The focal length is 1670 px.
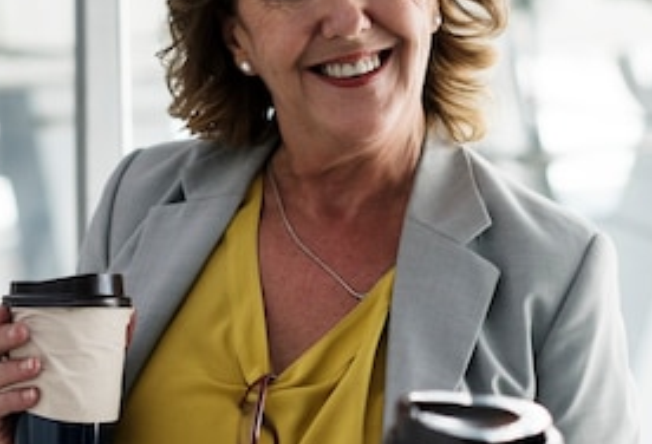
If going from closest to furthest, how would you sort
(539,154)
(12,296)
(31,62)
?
(12,296), (539,154), (31,62)

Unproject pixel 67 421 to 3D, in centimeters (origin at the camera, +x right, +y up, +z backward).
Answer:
(-20, -15, -130)

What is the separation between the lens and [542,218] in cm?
142

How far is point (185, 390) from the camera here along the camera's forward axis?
4.69ft

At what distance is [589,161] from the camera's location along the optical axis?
4.49 m

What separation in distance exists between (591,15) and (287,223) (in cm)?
399

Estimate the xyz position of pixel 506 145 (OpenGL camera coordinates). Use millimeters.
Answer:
(530, 225, -4885)

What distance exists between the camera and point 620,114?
16.4 feet

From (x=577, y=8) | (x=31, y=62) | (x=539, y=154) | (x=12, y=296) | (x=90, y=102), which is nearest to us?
(x=12, y=296)

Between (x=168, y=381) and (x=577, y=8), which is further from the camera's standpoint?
(x=577, y=8)

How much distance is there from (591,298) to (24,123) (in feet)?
34.3

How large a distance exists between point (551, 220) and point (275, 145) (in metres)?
0.31

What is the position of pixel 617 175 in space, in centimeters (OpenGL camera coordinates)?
(84, 13, -478)

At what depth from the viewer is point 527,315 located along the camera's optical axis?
137 cm

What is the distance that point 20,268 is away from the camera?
11.7 meters

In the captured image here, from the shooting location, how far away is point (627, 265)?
4954mm

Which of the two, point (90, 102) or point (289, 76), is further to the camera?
point (90, 102)

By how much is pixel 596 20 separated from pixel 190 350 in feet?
13.3

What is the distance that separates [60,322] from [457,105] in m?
0.47

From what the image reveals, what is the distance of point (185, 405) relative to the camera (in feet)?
4.66

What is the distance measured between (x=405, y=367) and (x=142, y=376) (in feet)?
0.85

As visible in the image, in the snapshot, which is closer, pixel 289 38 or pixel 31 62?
pixel 289 38

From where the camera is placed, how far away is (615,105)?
5105 mm
